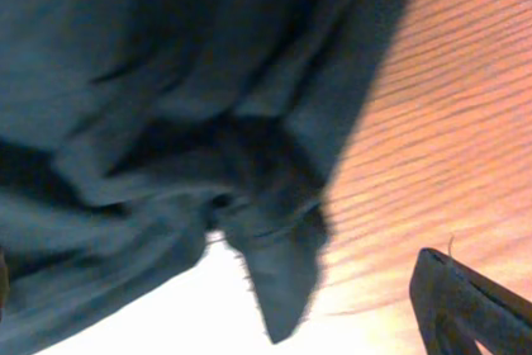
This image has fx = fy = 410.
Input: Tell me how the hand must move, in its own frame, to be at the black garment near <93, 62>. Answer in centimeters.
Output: 5.1 cm left, 2.3 cm up and 10.2 cm forward
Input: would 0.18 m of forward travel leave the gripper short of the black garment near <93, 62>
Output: No
